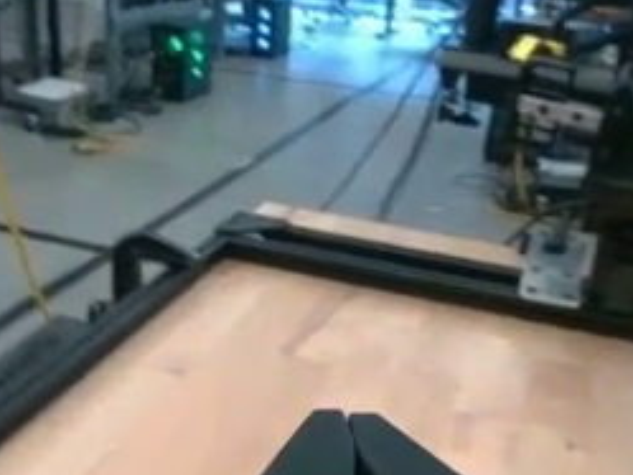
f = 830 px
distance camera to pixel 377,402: 583 mm
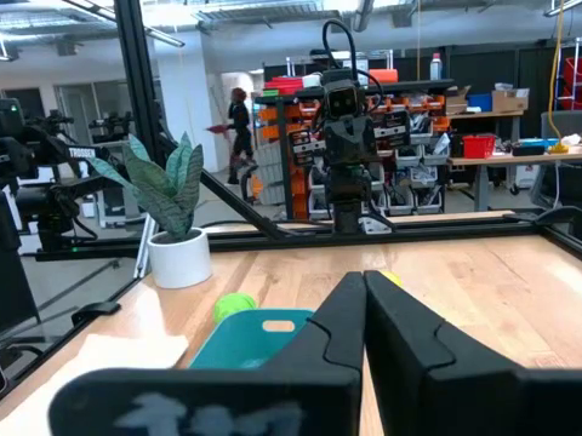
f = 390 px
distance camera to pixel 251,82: 5089 mm
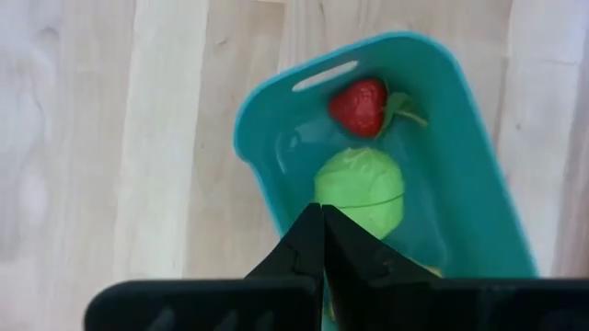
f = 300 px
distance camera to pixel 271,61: 185 mm
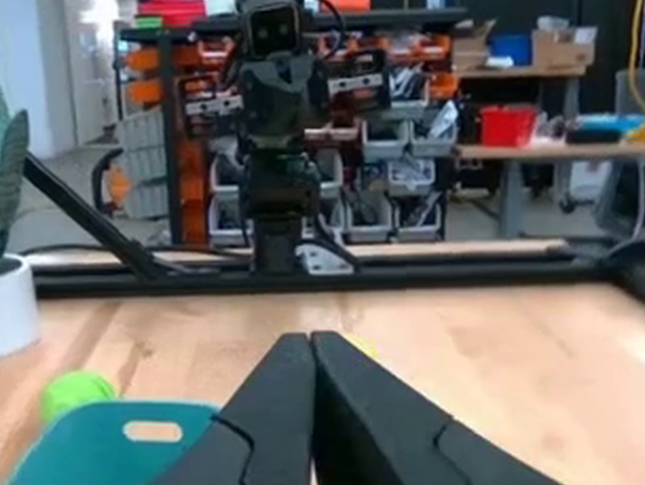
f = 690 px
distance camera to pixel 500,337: 654 mm
